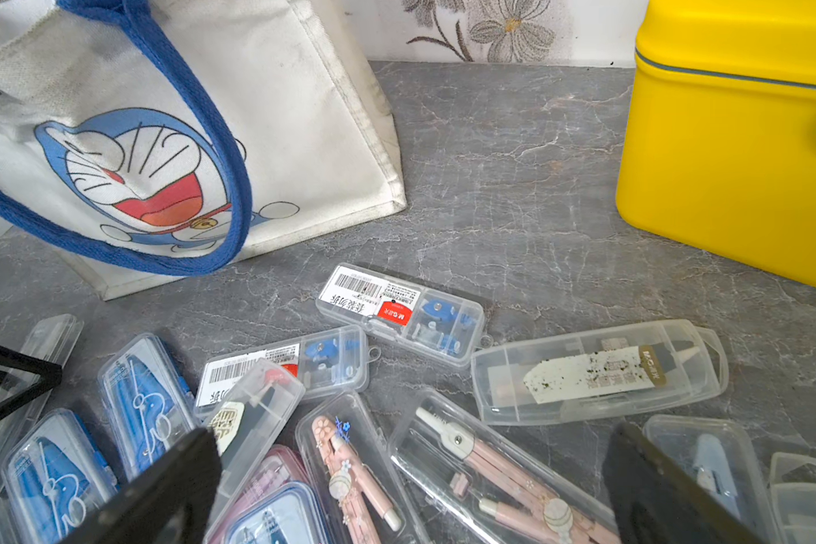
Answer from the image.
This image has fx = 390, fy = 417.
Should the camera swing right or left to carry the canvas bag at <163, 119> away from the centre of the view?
Right.
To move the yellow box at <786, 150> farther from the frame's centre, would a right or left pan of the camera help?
Left.
